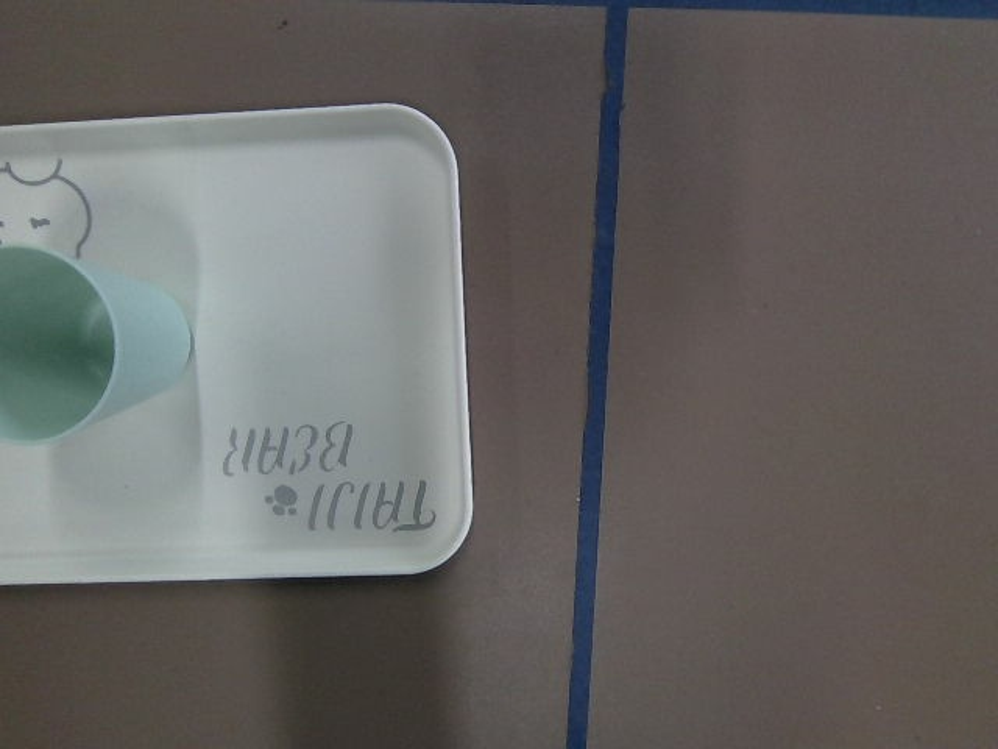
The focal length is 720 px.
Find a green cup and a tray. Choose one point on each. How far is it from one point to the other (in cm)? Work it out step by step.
Green cup: at (95, 342), depth ≈ 35.5 cm
Tray: at (306, 451), depth ≈ 35.5 cm
Difference across the image ≈ 11.7 cm
Depth difference = 35.5 - 35.5 = 0.0 cm
Distance = √(difference across the image² + depth difference²) = √(11.7² + 0.0²) = 11.7 cm
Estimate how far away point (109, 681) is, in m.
0.366
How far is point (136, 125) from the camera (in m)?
0.345
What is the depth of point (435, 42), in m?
0.342
